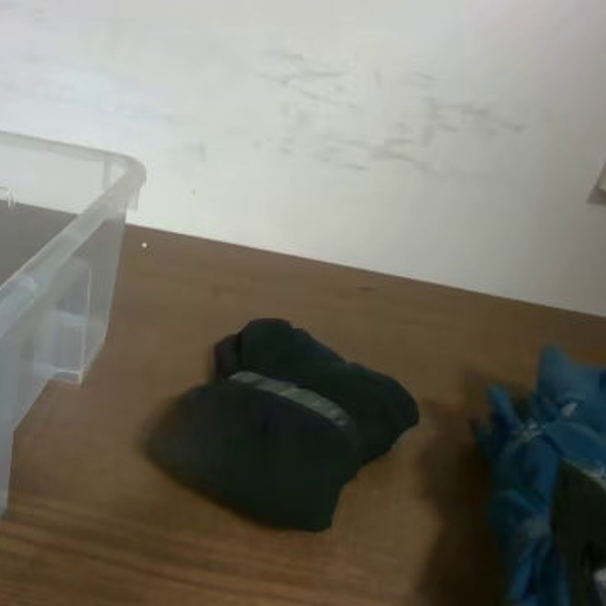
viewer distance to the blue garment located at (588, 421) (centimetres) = 34.4
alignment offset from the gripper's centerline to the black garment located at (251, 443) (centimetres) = right 0.3, down 12.4
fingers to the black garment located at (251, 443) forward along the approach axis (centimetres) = 16.7
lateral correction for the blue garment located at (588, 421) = right
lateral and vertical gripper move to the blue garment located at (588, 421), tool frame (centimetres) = right 21.7, down 14.1
